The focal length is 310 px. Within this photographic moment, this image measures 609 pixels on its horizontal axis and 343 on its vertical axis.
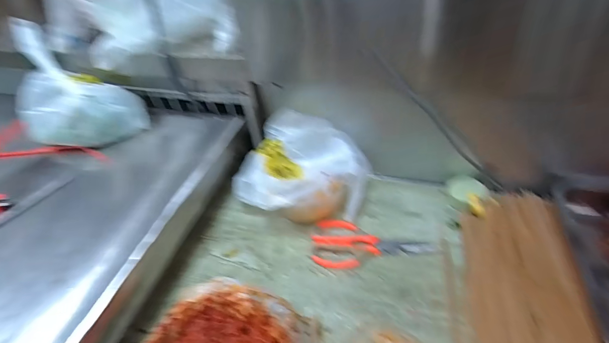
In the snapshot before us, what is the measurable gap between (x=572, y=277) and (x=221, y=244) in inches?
20.62

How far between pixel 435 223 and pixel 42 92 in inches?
29.98

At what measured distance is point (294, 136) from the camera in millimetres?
582

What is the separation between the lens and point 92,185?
0.548m

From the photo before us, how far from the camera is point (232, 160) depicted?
60.3cm

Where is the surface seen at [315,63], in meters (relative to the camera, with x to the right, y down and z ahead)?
(0.018, -0.184, 0.523)

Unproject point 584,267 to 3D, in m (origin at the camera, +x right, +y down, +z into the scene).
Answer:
(0.407, 0.140, 0.446)

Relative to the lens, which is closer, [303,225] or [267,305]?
[267,305]

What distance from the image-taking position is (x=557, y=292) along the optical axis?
1.367 ft

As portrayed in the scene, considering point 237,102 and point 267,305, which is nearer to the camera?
point 267,305

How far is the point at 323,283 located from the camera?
18.46 inches

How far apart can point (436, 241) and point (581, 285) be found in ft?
0.600

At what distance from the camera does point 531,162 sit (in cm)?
51.8

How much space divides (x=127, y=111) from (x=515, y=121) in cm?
70.1

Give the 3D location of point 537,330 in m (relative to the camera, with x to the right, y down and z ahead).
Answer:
(0.303, 0.206, 0.399)

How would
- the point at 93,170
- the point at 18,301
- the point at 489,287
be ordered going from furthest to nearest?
the point at 93,170 → the point at 489,287 → the point at 18,301

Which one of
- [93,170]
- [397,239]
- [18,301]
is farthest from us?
[93,170]

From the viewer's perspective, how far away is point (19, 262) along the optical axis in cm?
40.6

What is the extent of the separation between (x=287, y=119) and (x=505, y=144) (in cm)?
39.2

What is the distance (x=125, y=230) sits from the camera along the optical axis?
1.570 feet

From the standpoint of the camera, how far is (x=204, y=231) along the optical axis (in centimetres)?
55.5

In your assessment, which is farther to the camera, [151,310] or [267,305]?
[151,310]

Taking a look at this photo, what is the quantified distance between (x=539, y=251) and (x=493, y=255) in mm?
58
